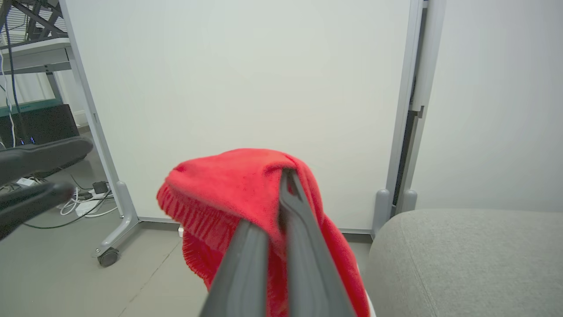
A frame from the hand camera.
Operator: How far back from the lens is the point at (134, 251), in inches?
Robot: 32.2 inches
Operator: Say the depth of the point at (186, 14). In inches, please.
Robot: 22.5 inches
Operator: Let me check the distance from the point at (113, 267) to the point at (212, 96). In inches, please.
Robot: 27.7 inches
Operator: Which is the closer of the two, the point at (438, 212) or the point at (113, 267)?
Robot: the point at (438, 212)
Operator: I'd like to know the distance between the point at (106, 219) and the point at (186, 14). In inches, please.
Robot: 39.5 inches
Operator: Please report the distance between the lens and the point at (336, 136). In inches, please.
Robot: 25.3 inches
